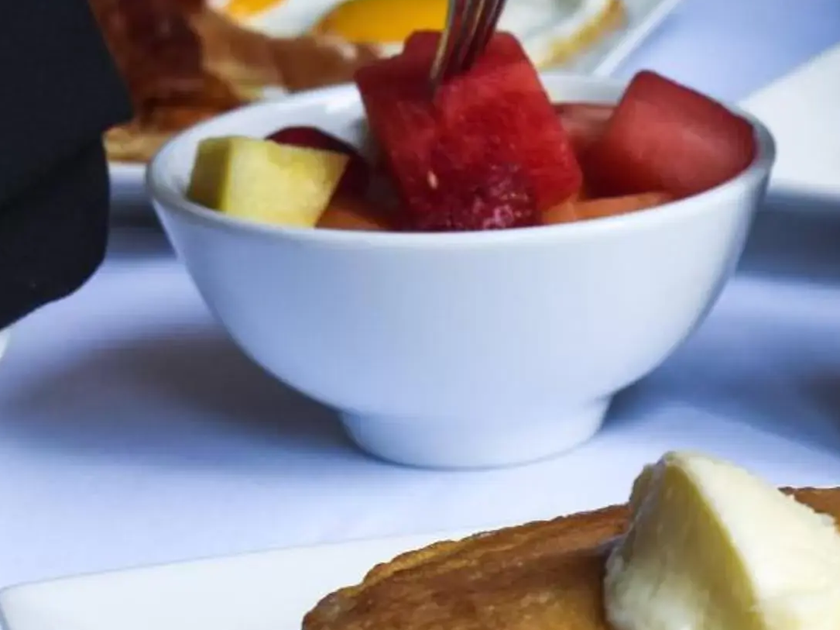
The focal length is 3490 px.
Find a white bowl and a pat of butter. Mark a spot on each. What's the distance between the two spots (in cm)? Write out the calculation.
White bowl: at (458, 298), depth ≈ 59.3 cm
Pat of butter: at (742, 579), depth ≈ 46.1 cm
Difference across the image ≈ 6.9 cm
Depth difference = 59.3 - 46.1 = 13.2 cm
Total distance = √(difference across the image² + depth difference²) = √(6.9² + 13.2²) = 14.9 cm
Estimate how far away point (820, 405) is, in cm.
65.2
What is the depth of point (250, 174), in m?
0.60
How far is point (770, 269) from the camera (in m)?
0.73
